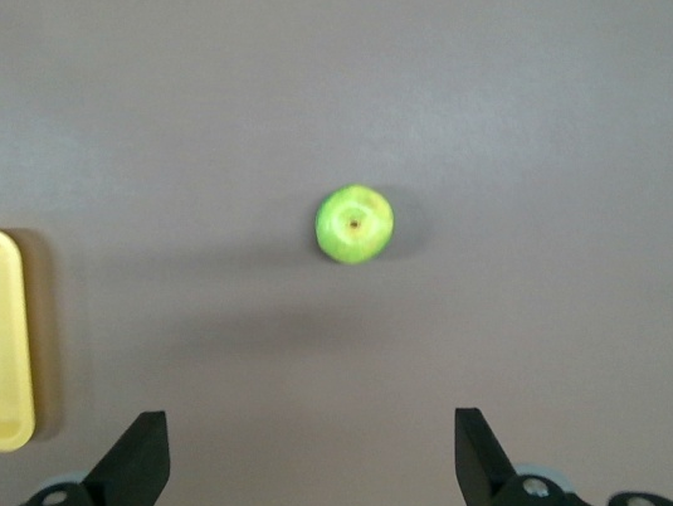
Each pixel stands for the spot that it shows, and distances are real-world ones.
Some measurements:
[INFO] Distance (the spot at pixel [533, 150], the spot at pixel [624, 33]): 147 mm.
[INFO] the spot at pixel [516, 436] camera range: 559 mm.
[INFO] the spot at pixel [533, 150] observed depth: 510 mm.
[INFO] distance camera to the spot at pixel [0, 477]: 623 mm.
[INFO] measured distance the spot at pixel [492, 249] to the spot at pixel [516, 436]: 219 mm.
[INFO] depth at the spot at pixel [297, 480]: 590 mm.
[INFO] true distance the spot at pixel [0, 477] to the spot at pixel [297, 480]: 378 mm.
[INFO] range to the spot at pixel [492, 249]: 530 mm.
